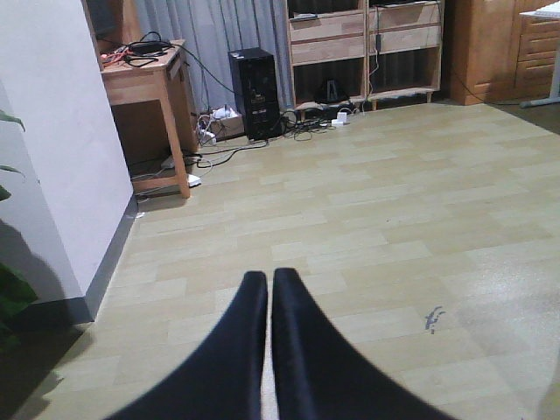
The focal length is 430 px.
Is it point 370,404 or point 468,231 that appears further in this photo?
point 468,231

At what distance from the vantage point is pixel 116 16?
2.956 m

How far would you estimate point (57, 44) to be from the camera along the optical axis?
1.598 meters

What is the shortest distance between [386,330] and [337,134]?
1958 millimetres

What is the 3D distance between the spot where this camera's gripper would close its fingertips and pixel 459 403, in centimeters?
119.1

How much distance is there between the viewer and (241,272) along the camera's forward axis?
169.9cm

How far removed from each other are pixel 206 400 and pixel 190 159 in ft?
9.673

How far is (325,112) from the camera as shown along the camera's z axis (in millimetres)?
3532

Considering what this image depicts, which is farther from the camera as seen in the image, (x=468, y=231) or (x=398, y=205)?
(x=398, y=205)

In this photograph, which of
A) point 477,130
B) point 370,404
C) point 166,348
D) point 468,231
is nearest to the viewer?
point 370,404

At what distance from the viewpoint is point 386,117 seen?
3330mm

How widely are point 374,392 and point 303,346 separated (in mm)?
17

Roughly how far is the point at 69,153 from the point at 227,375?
5.405 feet

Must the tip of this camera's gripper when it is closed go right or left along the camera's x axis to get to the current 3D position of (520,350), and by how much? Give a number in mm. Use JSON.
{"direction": "right", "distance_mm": 696}

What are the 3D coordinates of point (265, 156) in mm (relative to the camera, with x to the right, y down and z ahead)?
(-27, -240, 2868)

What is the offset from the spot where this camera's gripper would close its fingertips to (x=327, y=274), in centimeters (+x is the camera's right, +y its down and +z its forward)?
(21.7, 27.7, 150.6)

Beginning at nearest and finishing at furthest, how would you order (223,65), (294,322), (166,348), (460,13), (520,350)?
(294,322), (520,350), (166,348), (460,13), (223,65)

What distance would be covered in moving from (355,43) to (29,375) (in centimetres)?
288.6

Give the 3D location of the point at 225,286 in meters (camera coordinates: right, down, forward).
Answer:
(-0.166, 0.352, 1.625)

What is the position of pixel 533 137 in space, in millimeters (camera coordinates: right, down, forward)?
(1579, -329, 2623)

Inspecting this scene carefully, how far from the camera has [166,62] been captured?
2192 mm

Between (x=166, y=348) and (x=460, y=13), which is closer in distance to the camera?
(x=166, y=348)

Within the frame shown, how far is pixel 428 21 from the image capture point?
3.223 meters

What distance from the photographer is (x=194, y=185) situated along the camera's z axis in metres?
2.522

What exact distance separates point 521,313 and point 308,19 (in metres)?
2.468

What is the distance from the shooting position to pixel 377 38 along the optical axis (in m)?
3.238

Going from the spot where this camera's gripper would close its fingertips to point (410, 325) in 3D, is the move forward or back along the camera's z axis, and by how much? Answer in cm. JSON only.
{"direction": "forward", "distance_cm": 122.7}
